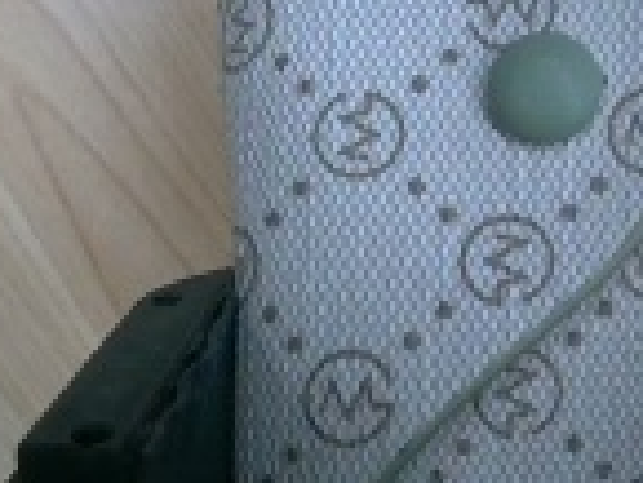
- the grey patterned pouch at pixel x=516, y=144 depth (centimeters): 7.9
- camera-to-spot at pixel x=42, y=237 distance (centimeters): 19.0
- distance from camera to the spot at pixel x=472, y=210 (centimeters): 7.9
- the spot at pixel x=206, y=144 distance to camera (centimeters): 19.5
